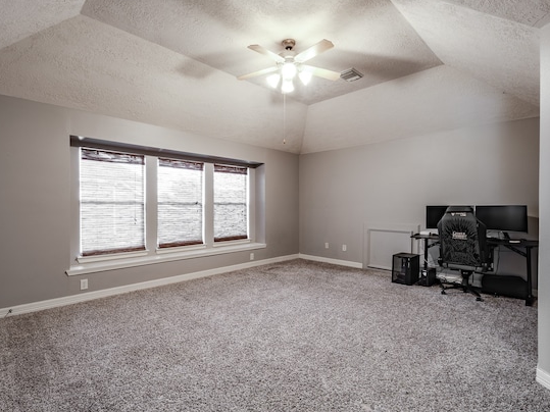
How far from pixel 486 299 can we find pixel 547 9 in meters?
3.31

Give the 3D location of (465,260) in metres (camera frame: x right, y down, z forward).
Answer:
(2.37, 0.68, 3.74)

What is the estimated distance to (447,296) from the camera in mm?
3991

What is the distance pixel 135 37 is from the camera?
3004 millimetres

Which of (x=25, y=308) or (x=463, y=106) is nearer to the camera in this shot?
(x=25, y=308)

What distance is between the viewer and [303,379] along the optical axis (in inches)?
80.5

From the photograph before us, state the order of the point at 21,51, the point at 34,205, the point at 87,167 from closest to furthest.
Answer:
the point at 21,51, the point at 34,205, the point at 87,167

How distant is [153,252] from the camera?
15.2ft

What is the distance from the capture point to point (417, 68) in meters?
3.80

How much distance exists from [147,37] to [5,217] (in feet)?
8.14

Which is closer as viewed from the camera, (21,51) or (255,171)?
(21,51)

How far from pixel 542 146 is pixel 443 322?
1934 millimetres

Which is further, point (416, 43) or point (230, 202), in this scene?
point (230, 202)

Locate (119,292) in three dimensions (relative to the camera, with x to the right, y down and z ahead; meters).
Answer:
(-2.15, 1.19, 4.00)

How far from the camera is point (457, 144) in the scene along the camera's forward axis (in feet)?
15.3

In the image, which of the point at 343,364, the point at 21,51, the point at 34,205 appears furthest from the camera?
the point at 34,205

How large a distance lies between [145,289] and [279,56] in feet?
11.6

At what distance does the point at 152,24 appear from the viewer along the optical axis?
280 cm

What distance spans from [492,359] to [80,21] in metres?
4.58

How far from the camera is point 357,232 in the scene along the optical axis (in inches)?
228

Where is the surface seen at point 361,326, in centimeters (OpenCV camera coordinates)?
(86, 121, 297)

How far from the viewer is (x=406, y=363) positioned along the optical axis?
7.47 feet

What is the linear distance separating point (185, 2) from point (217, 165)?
3198mm
